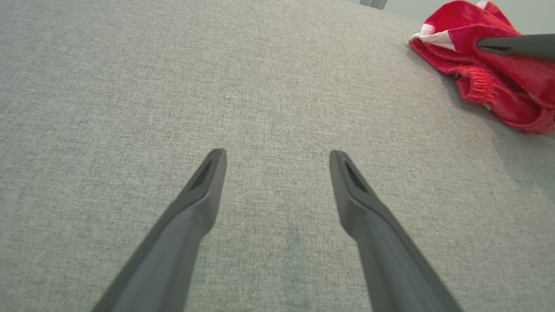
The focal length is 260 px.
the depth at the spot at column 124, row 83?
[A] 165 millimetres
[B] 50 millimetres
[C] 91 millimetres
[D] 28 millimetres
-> A
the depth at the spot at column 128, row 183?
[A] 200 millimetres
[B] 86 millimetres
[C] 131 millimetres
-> C
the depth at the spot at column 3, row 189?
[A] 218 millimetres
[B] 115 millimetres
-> B
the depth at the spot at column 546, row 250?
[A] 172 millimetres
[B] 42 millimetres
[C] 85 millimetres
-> A
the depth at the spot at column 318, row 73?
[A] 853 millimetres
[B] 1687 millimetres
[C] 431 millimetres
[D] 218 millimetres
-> D
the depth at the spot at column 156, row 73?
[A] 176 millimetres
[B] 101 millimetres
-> A
